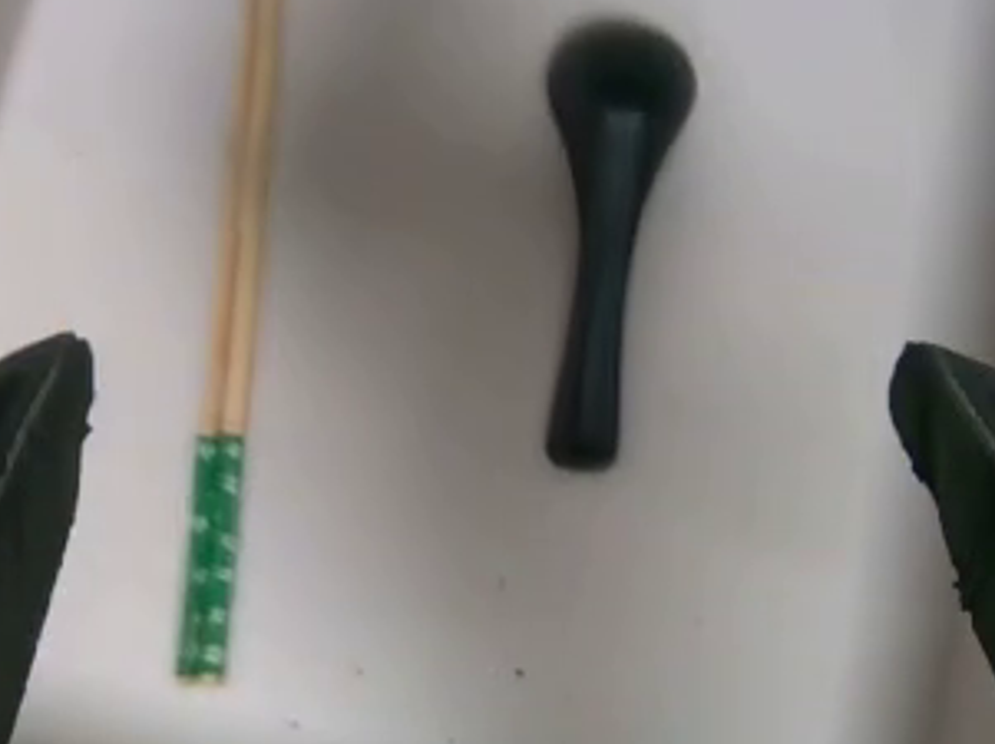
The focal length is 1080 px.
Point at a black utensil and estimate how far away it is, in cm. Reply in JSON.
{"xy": [616, 67], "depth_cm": 34.4}
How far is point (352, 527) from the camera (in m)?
0.331
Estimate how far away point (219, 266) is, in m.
0.344
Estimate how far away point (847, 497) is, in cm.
32.7
